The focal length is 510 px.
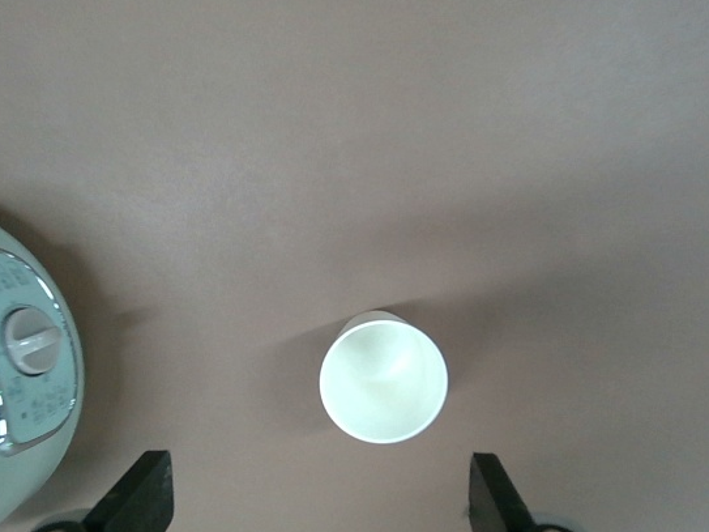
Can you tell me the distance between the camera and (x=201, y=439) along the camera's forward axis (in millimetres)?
388

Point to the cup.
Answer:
(381, 377)

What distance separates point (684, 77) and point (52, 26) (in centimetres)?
44.6

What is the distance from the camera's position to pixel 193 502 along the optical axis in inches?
15.47

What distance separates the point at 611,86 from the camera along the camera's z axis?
36.6cm

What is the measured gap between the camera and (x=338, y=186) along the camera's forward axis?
1.213ft

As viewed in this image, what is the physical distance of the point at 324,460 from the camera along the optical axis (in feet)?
1.284

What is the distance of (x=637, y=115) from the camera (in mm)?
368

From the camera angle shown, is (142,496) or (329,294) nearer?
(142,496)

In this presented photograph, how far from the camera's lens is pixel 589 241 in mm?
377

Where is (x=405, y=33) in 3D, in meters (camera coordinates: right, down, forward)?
(0.035, -0.162, 0.359)

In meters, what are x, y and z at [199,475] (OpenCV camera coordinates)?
(-0.123, 0.165, 0.390)

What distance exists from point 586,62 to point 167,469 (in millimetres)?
371

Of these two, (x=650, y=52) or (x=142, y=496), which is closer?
(x=142, y=496)

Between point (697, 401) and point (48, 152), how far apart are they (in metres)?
0.525

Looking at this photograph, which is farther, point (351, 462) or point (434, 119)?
point (351, 462)

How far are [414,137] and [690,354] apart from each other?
0.890 ft

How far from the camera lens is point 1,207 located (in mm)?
366
